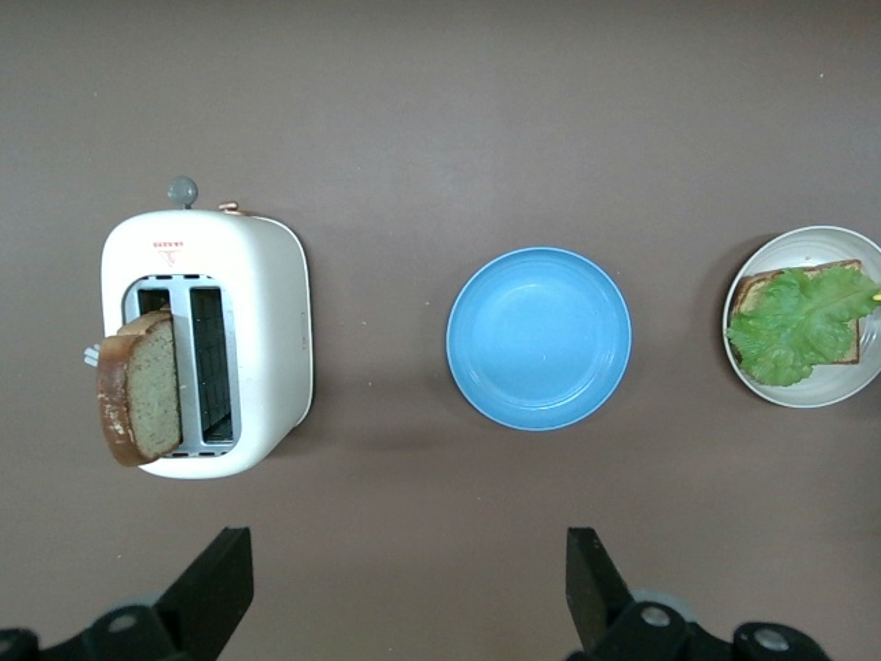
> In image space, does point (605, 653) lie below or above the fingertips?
Below.
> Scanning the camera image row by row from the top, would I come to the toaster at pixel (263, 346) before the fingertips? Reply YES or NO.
YES.
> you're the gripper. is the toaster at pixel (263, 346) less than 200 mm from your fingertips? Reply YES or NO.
NO.
